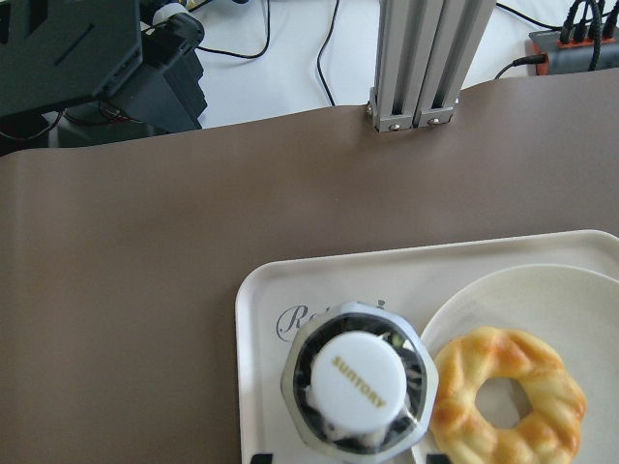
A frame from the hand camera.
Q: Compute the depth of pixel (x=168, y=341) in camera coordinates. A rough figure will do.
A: approx. 14 inches
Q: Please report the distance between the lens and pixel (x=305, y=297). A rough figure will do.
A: approx. 14 inches
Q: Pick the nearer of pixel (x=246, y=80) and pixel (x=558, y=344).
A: pixel (x=558, y=344)
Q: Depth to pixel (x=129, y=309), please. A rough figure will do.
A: approx. 15 inches
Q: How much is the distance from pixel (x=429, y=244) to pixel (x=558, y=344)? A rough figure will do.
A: approx. 5 inches
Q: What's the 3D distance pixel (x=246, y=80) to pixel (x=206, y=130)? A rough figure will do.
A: approx. 6 inches
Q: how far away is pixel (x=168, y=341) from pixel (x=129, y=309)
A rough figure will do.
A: approx. 2 inches
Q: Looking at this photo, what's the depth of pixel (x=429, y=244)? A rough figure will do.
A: approx. 14 inches
